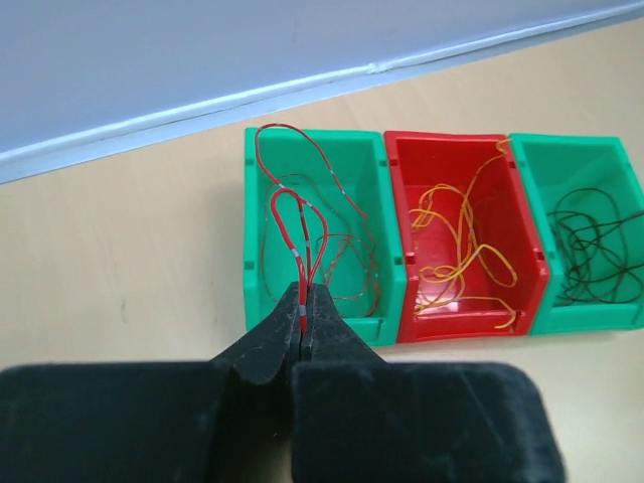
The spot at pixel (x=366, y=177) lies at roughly 36.1 cm from the camera.
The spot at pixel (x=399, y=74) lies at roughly 49.7 cm from the camera.
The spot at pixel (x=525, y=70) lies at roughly 52.1 cm from the camera.
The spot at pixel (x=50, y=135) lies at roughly 39.3 cm from the camera.
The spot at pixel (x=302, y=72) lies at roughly 46.2 cm from the camera.
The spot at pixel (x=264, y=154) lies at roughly 34.9 cm from the camera.
